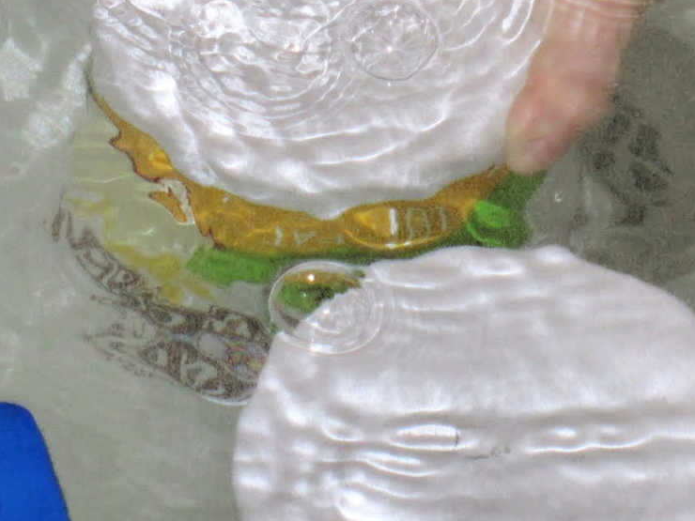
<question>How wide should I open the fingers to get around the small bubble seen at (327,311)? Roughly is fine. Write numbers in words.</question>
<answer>three centimetres</answer>
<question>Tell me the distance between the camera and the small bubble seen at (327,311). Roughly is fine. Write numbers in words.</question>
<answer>forty-one centimetres</answer>
